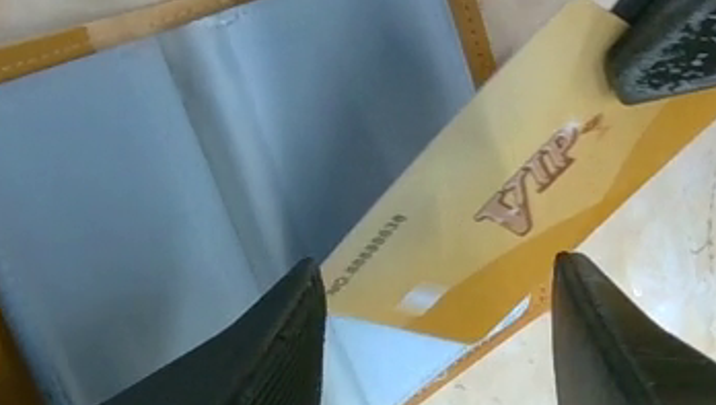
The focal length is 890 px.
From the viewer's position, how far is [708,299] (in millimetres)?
273

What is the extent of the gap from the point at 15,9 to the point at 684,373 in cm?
13.2

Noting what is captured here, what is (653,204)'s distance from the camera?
0.850 ft

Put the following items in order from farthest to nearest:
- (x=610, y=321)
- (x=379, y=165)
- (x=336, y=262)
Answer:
1. (x=379, y=165)
2. (x=336, y=262)
3. (x=610, y=321)

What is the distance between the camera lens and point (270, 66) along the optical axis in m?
0.179

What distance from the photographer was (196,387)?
9.3 centimetres

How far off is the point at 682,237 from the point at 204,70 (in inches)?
6.44

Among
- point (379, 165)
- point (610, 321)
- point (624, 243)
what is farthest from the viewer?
point (624, 243)

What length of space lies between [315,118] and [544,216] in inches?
2.00

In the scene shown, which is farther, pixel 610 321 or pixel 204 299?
pixel 204 299

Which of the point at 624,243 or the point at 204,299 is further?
the point at 624,243

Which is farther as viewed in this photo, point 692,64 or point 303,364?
point 692,64

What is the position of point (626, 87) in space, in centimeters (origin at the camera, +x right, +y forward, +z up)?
(4.8, 15.4, 2.0)

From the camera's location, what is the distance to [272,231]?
0.591ft

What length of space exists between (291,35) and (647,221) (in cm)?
13.1

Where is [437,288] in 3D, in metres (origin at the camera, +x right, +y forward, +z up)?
(0.017, 0.182, -0.018)

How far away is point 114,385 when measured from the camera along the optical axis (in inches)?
6.25

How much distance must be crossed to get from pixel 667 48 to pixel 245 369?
90 millimetres

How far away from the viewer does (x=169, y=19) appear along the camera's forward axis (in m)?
0.176

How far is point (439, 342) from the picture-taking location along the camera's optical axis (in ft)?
0.656

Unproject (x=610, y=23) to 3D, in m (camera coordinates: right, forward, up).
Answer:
(0.044, 0.149, 0.031)

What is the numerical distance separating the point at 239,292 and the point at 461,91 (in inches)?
2.81

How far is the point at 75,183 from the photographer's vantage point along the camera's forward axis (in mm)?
153
